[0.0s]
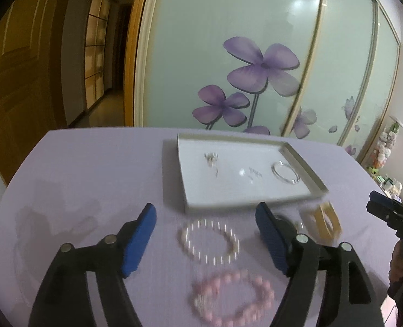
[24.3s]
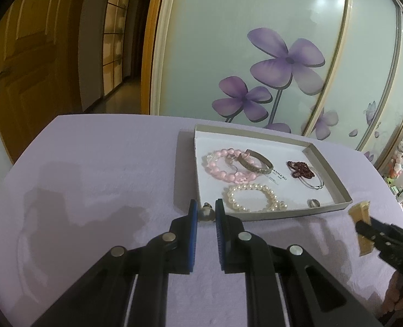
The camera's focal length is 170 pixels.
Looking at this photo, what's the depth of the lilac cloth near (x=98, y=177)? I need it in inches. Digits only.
8.5
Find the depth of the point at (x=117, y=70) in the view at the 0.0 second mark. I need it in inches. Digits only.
116.5
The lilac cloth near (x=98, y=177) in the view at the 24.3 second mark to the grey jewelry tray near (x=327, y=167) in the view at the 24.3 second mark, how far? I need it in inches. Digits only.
17.5
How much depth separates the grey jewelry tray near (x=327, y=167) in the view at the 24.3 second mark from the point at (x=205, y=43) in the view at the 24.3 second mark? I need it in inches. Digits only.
8.9
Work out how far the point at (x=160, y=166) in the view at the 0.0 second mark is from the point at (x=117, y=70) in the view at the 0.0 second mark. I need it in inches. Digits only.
149.7
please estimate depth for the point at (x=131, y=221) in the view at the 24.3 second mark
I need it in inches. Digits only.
7.0
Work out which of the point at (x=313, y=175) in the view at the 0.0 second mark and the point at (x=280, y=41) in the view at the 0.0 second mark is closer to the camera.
point at (x=313, y=175) in the view at the 0.0 second mark
